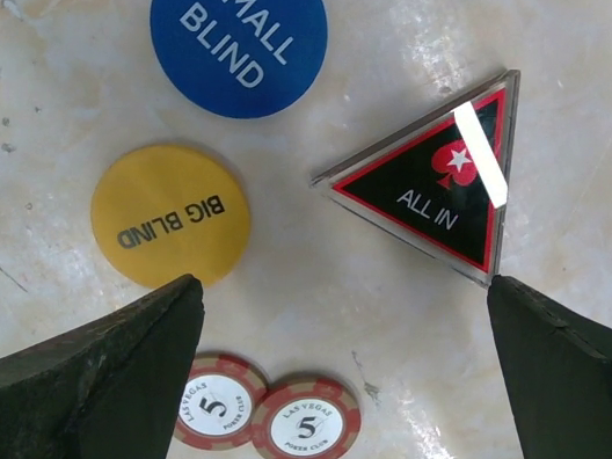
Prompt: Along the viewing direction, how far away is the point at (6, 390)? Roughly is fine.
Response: 7 cm

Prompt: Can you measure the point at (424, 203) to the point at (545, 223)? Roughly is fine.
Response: 4 cm

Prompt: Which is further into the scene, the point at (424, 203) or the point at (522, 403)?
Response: the point at (424, 203)

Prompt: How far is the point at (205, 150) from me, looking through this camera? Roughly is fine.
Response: 16 cm

